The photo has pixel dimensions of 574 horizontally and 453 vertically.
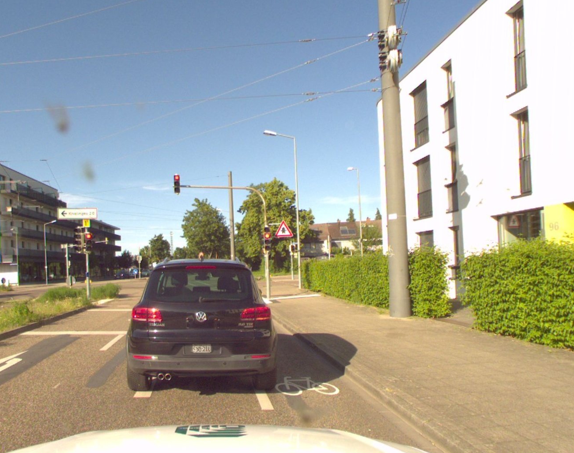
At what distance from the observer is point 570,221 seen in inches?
469

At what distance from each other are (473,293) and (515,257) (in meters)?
1.41

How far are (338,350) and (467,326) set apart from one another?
3492mm

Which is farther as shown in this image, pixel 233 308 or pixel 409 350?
pixel 409 350

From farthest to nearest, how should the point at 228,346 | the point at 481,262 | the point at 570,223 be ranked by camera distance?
the point at 570,223 → the point at 481,262 → the point at 228,346

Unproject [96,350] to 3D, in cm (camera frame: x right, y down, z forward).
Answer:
(-352, 225, 724)

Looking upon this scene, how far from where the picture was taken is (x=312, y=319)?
36.8ft

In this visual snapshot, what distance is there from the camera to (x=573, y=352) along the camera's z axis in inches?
270

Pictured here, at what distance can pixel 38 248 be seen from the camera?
6226cm

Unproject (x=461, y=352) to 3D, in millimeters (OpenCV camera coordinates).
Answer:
(2523, 1896, 6943)

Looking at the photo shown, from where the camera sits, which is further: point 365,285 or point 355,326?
point 365,285

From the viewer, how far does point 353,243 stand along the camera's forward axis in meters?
64.6

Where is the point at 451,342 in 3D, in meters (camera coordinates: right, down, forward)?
(2.64, 1.95, 7.70)

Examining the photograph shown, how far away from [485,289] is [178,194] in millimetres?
13749

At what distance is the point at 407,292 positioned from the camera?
447 inches

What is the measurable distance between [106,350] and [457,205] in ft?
42.8

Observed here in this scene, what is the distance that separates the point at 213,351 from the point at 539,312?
561 centimetres

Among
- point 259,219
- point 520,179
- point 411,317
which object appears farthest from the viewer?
point 259,219

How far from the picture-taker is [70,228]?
7225cm

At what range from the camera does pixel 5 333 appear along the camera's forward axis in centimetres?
843

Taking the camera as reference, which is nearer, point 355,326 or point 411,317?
point 355,326

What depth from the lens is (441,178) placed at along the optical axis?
56.1ft

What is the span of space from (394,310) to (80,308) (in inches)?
406
